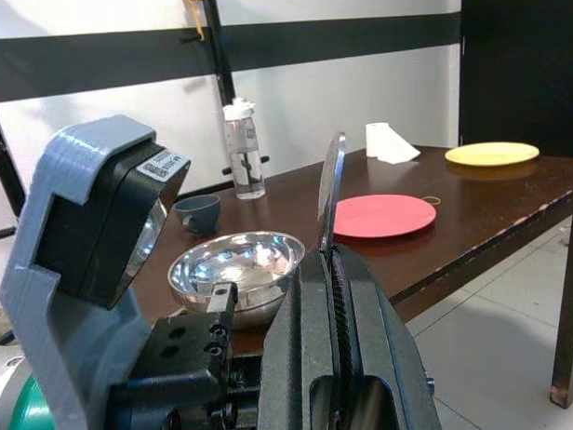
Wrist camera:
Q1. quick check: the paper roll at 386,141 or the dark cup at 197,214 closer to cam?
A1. the dark cup

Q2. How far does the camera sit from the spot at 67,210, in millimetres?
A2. ~95 mm

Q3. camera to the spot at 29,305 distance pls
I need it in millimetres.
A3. ~96 mm

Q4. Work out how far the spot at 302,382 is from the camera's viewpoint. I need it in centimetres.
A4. ~6.5 cm

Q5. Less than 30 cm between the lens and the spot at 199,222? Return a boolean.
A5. false

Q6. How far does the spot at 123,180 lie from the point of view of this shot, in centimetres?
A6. ~9.8 cm

